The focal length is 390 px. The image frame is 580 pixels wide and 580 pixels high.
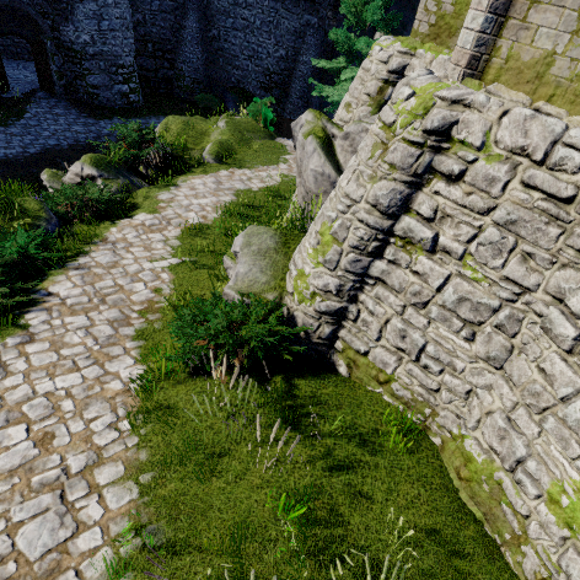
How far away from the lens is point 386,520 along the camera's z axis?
4.69 meters

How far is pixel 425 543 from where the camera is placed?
4508 millimetres

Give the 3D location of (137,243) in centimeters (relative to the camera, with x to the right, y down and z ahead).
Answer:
(-374, -106, 1018)

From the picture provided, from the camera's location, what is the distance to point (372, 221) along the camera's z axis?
5810mm

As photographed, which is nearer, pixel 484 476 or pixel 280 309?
pixel 484 476

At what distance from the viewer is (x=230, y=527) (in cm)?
438

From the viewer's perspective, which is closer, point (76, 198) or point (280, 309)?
point (280, 309)

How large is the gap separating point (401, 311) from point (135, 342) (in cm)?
452

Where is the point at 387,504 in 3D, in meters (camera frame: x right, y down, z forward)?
(1.30, 2.85, 4.86)

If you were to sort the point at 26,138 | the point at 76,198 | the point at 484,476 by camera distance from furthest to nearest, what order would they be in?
1. the point at 26,138
2. the point at 76,198
3. the point at 484,476

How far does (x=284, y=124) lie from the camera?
26423mm

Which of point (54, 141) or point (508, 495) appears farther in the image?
point (54, 141)

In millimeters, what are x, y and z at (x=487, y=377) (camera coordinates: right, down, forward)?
(2740, 1232, 5171)

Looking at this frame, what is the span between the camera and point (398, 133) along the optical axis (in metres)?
5.36

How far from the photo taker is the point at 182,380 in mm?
6044

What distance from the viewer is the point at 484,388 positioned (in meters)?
5.23

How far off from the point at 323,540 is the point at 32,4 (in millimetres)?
28800

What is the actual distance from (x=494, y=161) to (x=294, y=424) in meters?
4.37

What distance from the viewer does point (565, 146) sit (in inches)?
172

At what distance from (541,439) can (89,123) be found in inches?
1004

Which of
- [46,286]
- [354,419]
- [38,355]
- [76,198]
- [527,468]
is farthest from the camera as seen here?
[76,198]

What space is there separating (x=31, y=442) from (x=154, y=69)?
30703 millimetres

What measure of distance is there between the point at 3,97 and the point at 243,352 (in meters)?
26.1
